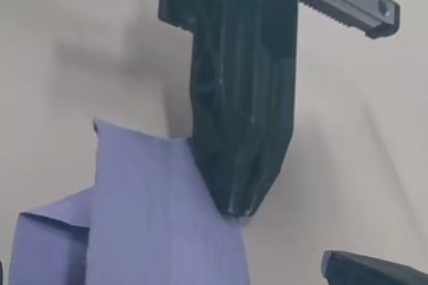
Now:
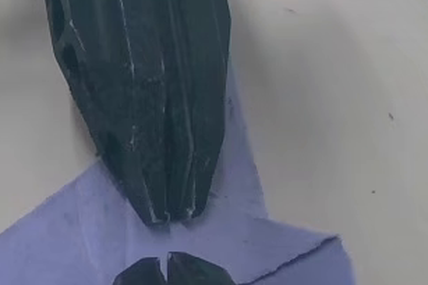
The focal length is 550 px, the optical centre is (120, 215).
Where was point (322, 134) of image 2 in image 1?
[302, 202]
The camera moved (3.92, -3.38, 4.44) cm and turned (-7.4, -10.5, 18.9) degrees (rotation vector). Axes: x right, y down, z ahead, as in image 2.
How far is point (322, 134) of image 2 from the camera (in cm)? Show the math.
In image 1: (302, 202)
Lens distortion: small
Corrected for the turn = (302, 202) rotated by (7.4, 10.5, -18.9) degrees = (397, 45)
Disparity in y = 45 - 134 = -89 px
Pixels from centre = 45 - 215 = -170 px
Depth = (focal length * move down - pixels from centre * move ahead) / disparity = (550 * (-3.38) - (-170) * 4.44) / (-89) = (-1859 - (-754.8)) / (-89) = -1104.2 / (-89) = 12.4 cm
